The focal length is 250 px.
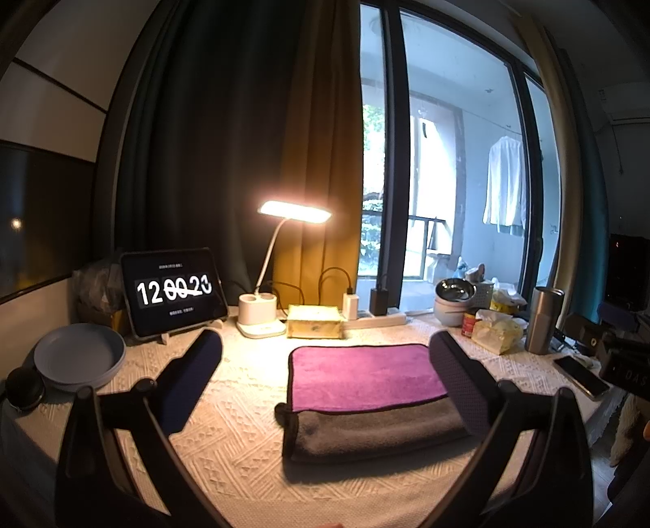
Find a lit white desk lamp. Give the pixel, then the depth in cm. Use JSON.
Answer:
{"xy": [295, 211], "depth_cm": 46.7}

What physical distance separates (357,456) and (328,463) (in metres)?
0.032

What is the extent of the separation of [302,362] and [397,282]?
49.2 cm

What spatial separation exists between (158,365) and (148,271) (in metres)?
0.207

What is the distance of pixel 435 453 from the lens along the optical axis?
0.209 meters

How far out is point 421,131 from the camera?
195.5cm

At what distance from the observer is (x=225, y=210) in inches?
22.39

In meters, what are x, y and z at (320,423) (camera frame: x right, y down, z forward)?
(-0.004, 0.196, 0.261)

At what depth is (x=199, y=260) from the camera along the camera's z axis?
0.556 m

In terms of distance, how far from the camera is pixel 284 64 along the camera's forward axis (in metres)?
0.535

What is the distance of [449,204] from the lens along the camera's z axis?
88.23 inches

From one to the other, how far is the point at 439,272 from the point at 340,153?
2153mm

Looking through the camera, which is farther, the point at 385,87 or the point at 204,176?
the point at 385,87

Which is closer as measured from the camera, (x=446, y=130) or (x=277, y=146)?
(x=277, y=146)

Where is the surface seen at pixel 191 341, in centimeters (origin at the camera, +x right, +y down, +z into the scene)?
(-27.3, 16.1, 44.8)

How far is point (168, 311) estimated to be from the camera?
17.61 inches

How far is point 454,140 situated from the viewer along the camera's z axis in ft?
6.666

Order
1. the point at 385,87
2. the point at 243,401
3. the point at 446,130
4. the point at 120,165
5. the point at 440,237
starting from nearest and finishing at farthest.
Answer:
the point at 243,401
the point at 120,165
the point at 385,87
the point at 446,130
the point at 440,237
